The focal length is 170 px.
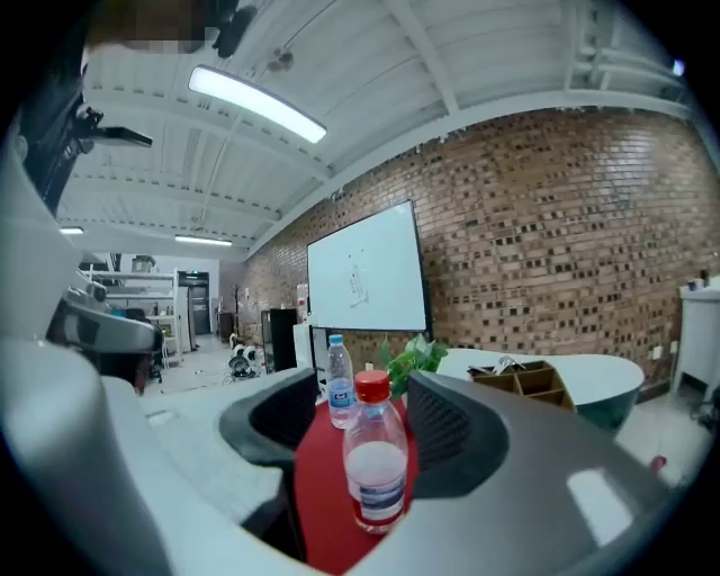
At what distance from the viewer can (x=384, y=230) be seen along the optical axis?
4.067 feet

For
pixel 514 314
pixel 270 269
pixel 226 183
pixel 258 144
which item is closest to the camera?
pixel 514 314

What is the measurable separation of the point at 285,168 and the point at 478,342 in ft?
9.899

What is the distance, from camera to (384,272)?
48.40 inches

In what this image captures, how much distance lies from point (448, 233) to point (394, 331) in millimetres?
874

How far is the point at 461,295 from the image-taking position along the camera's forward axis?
3.820 feet

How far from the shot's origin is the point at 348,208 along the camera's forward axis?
6.261 feet

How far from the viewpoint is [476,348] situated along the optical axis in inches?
42.45

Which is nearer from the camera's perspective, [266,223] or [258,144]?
[258,144]

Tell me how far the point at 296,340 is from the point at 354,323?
1.004 meters

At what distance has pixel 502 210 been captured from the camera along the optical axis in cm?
97.2

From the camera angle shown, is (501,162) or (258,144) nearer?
(501,162)

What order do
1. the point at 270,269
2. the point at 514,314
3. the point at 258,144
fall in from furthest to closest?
the point at 270,269 > the point at 258,144 > the point at 514,314

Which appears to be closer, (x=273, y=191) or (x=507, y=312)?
(x=507, y=312)

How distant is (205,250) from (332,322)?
14.992 ft

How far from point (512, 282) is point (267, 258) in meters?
3.918

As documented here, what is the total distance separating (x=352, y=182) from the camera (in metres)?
1.884

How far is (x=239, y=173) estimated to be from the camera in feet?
6.187

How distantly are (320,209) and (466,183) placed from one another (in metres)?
1.836

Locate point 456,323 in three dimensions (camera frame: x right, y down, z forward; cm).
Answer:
(72.6, 28.5, 118.0)

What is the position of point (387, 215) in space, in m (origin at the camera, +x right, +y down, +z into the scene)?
(0.202, -0.539, 1.227)

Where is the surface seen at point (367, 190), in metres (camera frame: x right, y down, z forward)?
(0.071, -1.065, 1.744)

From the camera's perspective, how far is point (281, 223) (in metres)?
2.948
